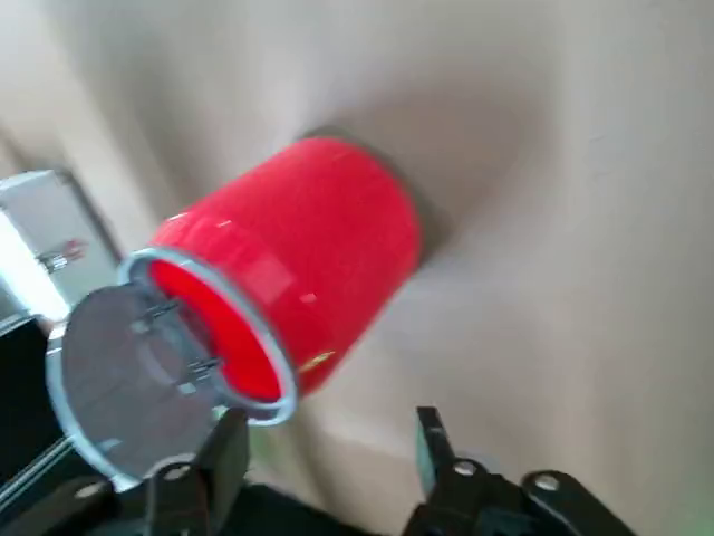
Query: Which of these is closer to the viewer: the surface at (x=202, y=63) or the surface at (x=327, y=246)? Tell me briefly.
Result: I'd say the surface at (x=327, y=246).
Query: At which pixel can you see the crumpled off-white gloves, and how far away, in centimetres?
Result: I can't spot any crumpled off-white gloves.
